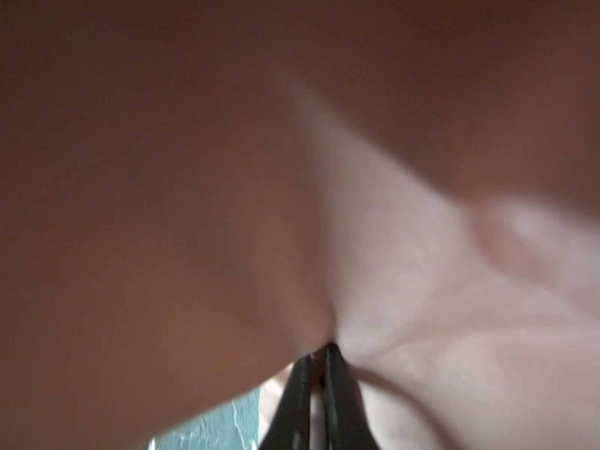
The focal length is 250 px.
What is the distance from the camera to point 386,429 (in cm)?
9.5

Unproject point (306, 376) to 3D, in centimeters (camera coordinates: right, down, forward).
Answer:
(0.2, 4.4, 7.9)

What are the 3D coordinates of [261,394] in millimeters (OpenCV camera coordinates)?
(-18, 76, 125)

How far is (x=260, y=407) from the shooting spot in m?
0.12

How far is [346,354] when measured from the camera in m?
0.10

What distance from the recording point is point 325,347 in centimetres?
10.3

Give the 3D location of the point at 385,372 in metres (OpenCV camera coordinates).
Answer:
(0.032, 0.052, 0.095)

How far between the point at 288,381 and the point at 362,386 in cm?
3.6

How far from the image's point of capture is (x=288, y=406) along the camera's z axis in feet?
0.22

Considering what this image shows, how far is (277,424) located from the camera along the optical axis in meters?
0.06

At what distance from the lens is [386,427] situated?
95 millimetres

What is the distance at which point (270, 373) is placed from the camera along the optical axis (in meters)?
0.11

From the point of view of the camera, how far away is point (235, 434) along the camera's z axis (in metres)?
0.13
